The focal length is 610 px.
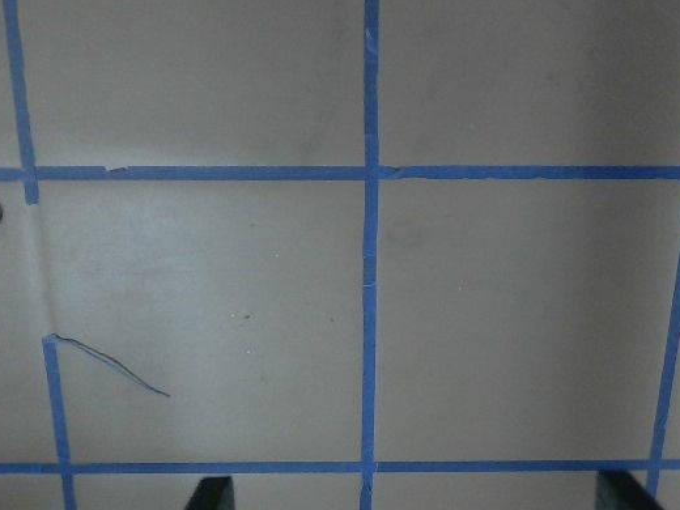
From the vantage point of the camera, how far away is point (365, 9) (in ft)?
1.366

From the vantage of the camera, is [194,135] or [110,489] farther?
[110,489]

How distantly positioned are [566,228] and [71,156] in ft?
1.196

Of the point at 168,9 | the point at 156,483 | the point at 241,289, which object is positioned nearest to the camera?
the point at 168,9

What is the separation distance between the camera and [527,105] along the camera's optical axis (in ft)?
1.405

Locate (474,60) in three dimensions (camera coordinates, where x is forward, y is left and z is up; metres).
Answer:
(0.422, -0.093, 0.135)

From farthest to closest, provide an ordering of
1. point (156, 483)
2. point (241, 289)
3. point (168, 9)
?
1. point (156, 483)
2. point (241, 289)
3. point (168, 9)

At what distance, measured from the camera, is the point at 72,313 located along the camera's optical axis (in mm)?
469

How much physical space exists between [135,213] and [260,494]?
0.250 m

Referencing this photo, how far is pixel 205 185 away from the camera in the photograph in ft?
1.462

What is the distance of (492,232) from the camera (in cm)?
45.0

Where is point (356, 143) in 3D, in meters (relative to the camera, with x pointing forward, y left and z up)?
(0.437, -0.012, 0.080)

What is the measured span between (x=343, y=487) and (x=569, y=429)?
0.192 metres

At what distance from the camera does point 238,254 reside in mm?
457

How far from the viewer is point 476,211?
446 mm

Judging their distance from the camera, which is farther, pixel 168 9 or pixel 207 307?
pixel 207 307

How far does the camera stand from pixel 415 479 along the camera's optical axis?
498 millimetres

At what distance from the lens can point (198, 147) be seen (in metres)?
0.440

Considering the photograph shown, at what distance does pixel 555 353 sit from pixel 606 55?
224 mm

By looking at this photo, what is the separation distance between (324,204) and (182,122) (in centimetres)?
11.5

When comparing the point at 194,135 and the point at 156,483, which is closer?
the point at 194,135

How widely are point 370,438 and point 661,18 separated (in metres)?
0.377

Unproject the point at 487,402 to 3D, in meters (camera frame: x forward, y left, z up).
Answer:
(0.481, -0.118, -0.118)
